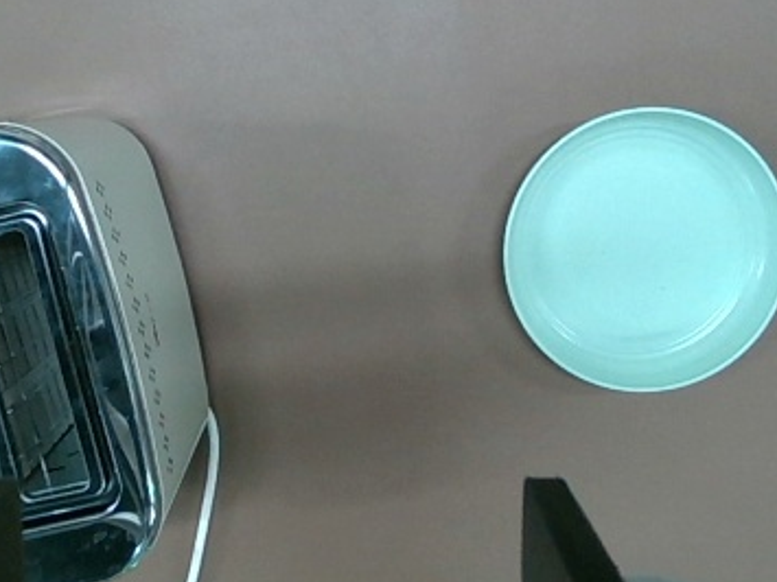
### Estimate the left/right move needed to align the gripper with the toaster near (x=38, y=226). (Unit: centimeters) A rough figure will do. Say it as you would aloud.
fourteen centimetres left

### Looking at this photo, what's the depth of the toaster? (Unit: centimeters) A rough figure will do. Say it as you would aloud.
forty-two centimetres

